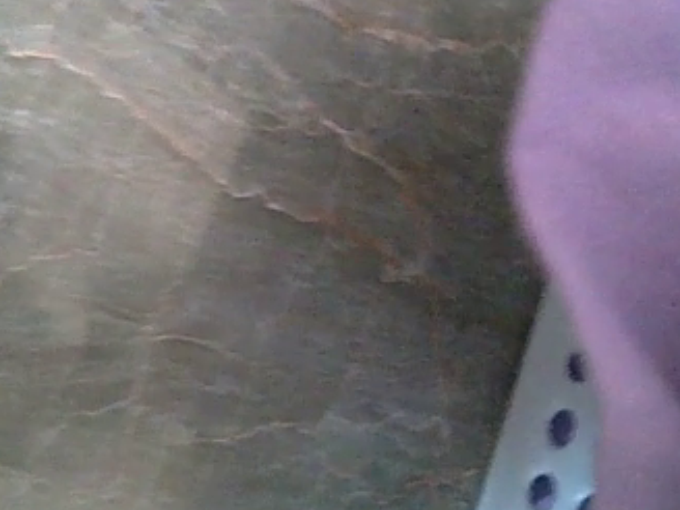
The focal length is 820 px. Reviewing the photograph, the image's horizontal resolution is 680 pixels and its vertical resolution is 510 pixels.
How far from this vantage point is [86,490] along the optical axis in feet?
0.521

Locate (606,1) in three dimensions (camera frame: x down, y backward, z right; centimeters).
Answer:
(-4.0, -12.7, 4.2)

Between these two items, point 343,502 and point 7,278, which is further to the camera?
point 343,502

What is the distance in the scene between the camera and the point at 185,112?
161 mm

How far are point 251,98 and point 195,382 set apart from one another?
2.32 inches

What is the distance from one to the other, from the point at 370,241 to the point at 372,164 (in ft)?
0.056

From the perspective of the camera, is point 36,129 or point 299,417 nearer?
point 36,129

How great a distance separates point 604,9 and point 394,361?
0.302 feet

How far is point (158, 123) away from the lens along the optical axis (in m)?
0.159

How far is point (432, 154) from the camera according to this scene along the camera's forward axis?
0.615ft

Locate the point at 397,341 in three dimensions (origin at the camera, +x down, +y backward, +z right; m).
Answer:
(0.020, -0.187, 0.013)

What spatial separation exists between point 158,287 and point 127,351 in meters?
0.014

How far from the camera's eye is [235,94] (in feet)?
0.543

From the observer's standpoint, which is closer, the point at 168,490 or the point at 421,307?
the point at 168,490

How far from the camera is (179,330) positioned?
16.4cm

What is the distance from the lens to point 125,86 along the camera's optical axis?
6.13 inches

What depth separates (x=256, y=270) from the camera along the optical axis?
170mm

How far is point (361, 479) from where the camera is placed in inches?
7.31

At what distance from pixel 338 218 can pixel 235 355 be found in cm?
3.7

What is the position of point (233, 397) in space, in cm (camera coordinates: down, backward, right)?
(2.9, -17.0, -2.2)

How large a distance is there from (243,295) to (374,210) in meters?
0.035
